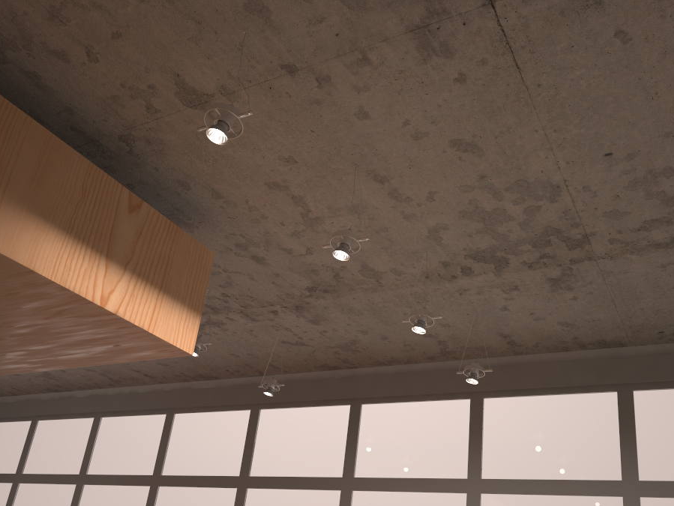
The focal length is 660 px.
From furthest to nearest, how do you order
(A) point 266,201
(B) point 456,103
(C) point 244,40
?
1. (A) point 266,201
2. (B) point 456,103
3. (C) point 244,40

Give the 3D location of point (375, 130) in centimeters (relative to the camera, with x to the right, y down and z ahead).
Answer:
(16, -50, 282)

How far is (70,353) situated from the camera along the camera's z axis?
3425 mm

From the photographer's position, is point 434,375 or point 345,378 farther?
point 345,378

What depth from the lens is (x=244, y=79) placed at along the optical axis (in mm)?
2655

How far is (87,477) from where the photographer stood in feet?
21.0

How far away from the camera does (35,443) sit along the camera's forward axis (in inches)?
278

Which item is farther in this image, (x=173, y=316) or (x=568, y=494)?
(x=568, y=494)

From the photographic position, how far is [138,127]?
3.00m

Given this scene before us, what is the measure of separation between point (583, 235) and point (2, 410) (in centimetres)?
692

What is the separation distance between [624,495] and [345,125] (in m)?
2.92

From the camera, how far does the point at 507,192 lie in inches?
121

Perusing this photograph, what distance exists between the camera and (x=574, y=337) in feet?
14.4

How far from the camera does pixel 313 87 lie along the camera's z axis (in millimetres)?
2644

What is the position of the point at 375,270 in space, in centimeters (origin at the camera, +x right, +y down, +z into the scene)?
(23, 11, 390)

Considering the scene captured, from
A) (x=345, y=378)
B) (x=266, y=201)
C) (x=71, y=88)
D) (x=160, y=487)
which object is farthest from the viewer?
(x=160, y=487)

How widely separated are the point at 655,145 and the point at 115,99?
7.27ft

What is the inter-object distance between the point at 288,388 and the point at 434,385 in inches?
53.7

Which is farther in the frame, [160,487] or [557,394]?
[160,487]

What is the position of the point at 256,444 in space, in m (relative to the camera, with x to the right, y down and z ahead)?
(-0.70, 1.65, 5.58)

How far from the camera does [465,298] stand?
13.4 feet

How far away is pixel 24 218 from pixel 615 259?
2.81 metres

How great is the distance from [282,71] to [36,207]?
109 cm
